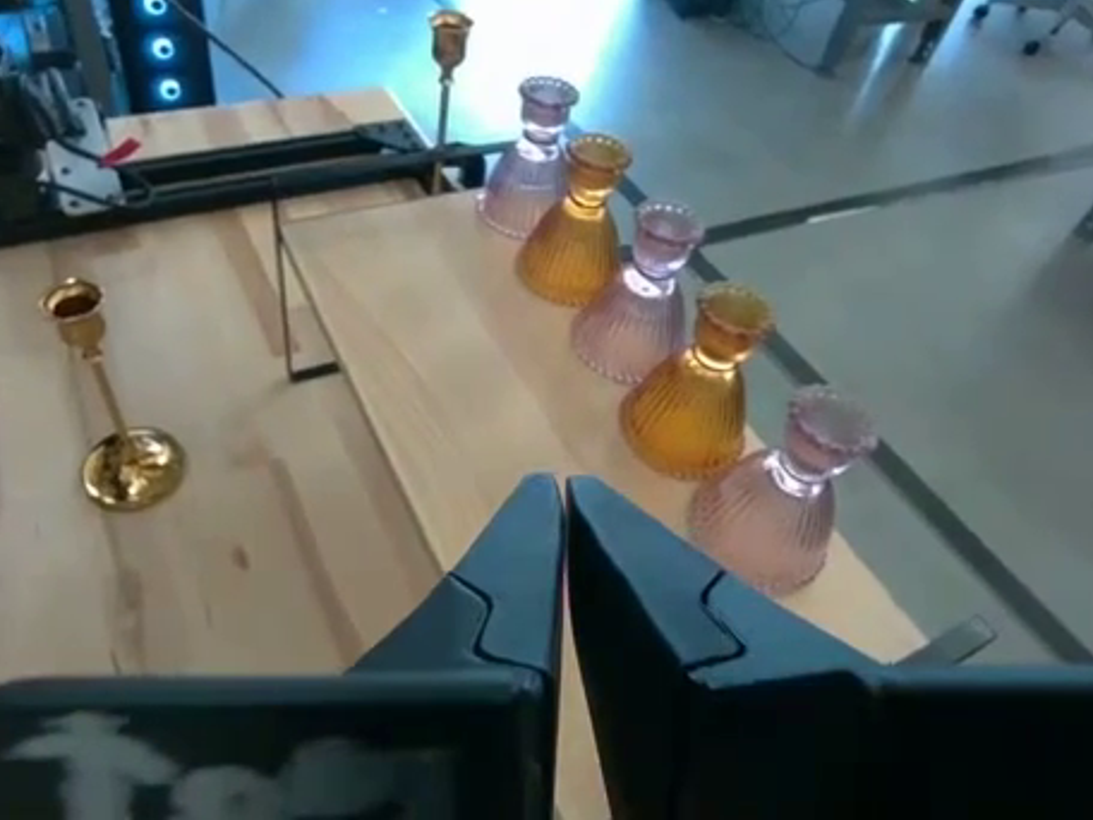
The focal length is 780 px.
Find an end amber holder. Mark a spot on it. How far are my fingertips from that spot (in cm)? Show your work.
Where the fingertips would meet: at (580, 517), depth ≈ 10.9 cm
End amber holder: at (686, 404), depth ≈ 39.8 cm
Ahead = object depth - fingertip depth = 39.8 - 10.9 = 28.9 cm
Right of the fingertips ≈ 8.2 cm
Down from the fingertips ≈ -0.8 cm
Distance = sqrt(ahead^2 + right^2 + down^2) = sqrt(28.9^2 + 8.2^2 + (-0.8)^2) = 30.1 cm
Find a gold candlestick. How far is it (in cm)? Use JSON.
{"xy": [133, 468], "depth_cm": 52.2}
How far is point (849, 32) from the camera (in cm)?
302.3
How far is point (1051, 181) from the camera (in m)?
2.764
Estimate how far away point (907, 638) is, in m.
0.362
